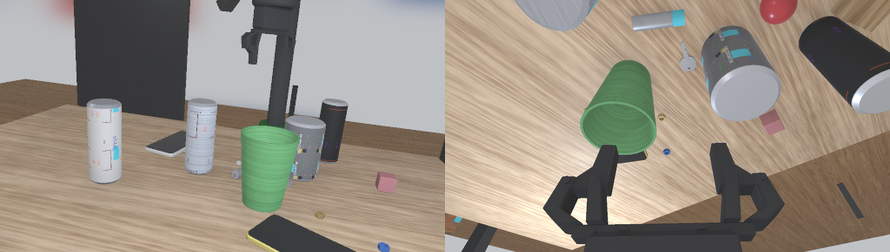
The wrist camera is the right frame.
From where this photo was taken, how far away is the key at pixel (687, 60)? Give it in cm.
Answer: 32.6cm
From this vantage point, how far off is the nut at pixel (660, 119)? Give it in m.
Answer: 0.407m
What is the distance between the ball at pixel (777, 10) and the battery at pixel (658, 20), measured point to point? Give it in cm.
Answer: 13.4cm
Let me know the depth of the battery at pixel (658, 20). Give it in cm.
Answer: 27.4cm
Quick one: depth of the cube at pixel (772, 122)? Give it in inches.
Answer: 14.9in
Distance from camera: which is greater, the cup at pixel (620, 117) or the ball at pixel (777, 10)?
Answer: the cup
